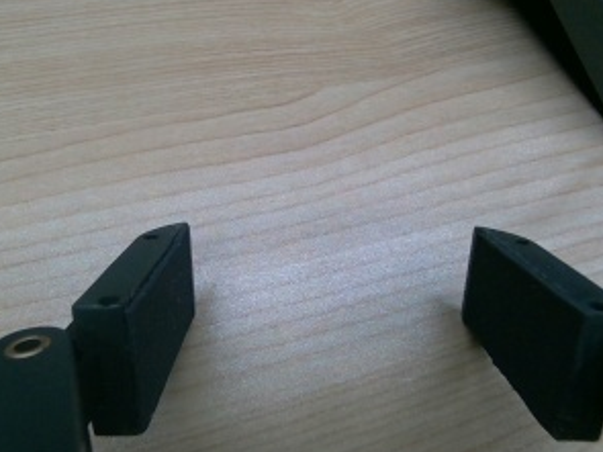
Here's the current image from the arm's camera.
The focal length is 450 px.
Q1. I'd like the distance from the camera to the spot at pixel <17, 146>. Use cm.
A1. 13.0 centimeters.

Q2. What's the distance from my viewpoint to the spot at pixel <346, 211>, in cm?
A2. 12.3 centimeters.

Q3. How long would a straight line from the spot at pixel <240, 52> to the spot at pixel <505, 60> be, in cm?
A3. 9.2 centimeters.

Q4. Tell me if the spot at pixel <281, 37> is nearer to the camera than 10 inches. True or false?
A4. True.

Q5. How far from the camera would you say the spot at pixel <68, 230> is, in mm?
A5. 117 millimeters.

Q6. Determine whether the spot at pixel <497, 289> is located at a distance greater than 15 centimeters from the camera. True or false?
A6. False.

